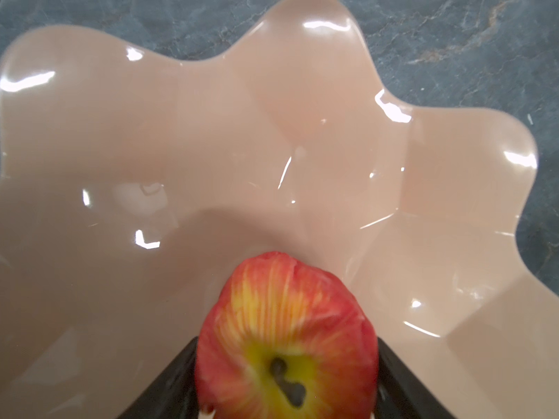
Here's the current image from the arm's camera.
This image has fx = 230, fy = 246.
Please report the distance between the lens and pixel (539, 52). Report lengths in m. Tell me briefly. The z-distance from the camera to pixel (539, 52) is 0.20 m.
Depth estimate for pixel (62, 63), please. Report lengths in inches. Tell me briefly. The camera sees pixel (62, 63) at a depth of 3 in.
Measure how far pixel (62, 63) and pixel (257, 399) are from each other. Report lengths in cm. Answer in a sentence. The real-world distance between pixel (62, 63) and pixel (257, 399) is approximately 12 cm.
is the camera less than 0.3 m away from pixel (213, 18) yes
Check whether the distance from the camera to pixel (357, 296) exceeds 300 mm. no
